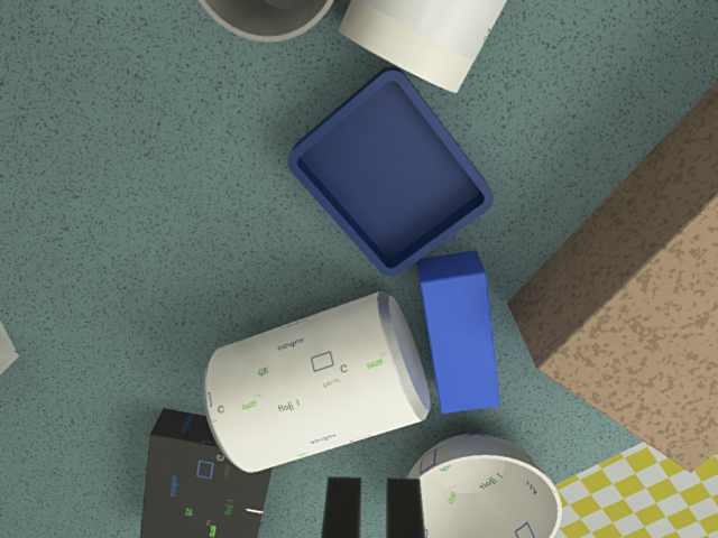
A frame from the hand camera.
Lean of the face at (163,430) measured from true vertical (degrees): 1 degree
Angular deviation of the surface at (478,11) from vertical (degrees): 52 degrees
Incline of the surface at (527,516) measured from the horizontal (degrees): 65 degrees
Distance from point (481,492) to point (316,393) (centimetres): 18cm
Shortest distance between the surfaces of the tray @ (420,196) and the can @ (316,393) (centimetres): 1cm
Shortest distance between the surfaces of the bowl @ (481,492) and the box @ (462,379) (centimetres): 2cm
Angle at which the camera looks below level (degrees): 65 degrees
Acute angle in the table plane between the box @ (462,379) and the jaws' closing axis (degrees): 79 degrees
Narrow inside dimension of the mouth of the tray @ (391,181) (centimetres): 6cm
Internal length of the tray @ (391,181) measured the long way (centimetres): 8cm
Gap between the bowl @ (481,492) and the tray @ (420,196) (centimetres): 11cm
